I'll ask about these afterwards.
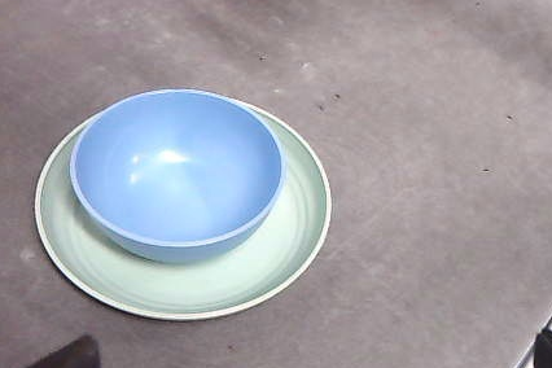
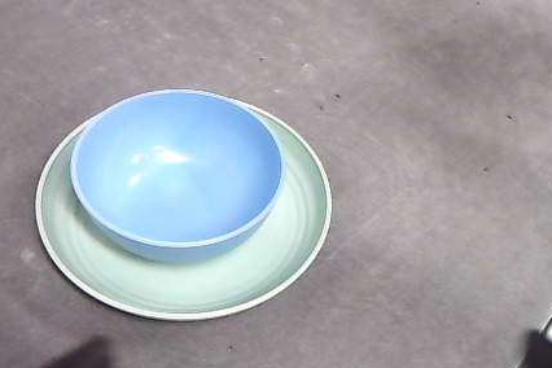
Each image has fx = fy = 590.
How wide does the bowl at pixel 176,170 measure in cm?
Something like 13.6 cm.
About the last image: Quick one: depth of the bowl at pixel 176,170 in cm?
Looks like 44.2 cm.
